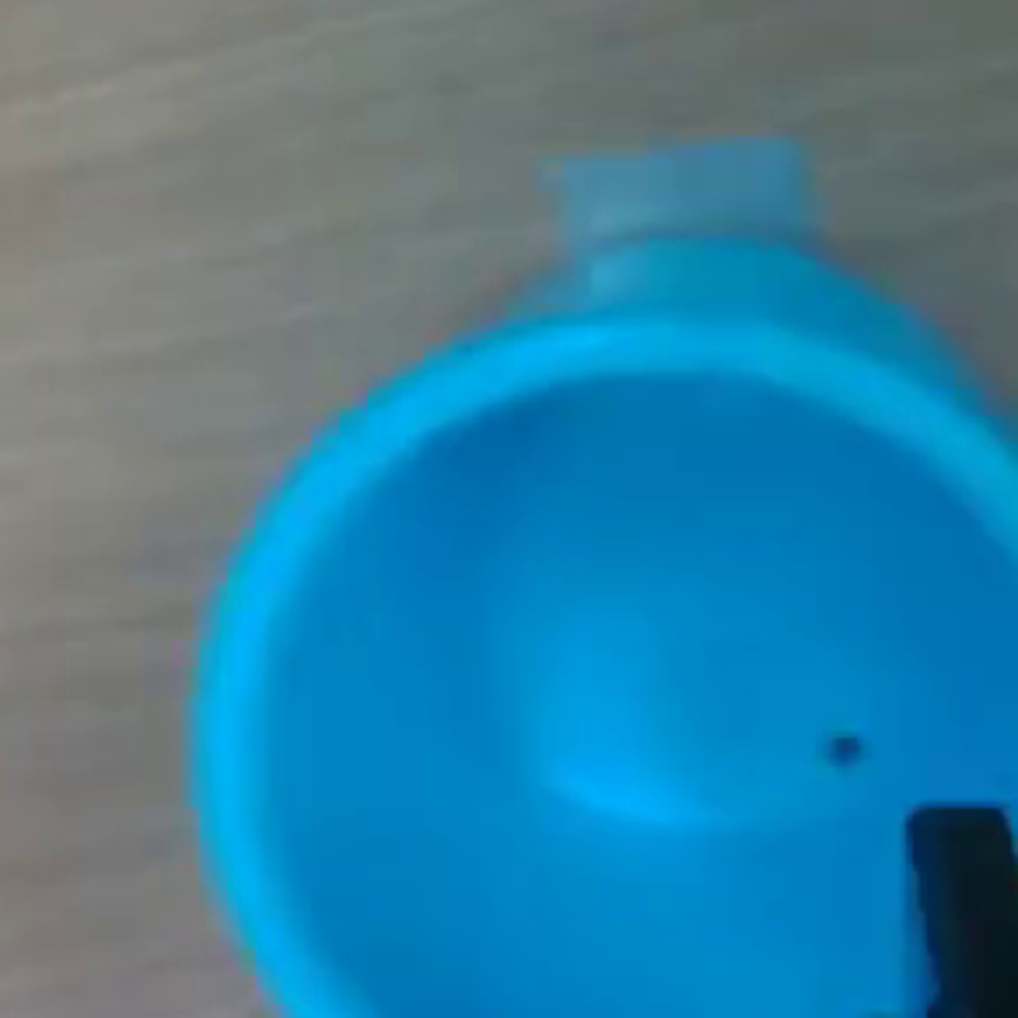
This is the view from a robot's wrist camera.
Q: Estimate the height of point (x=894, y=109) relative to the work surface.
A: approx. 0.0 centimetres
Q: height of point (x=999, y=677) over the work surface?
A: approx. 2.6 centimetres
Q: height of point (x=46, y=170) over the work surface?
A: approx. 0.0 centimetres
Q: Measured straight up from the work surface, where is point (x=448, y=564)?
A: approx. 1.6 centimetres
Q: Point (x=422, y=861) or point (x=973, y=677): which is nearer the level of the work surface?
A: point (x=973, y=677)
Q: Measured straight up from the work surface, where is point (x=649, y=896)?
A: approx. 2.3 centimetres
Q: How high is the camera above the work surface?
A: approx. 27.7 centimetres
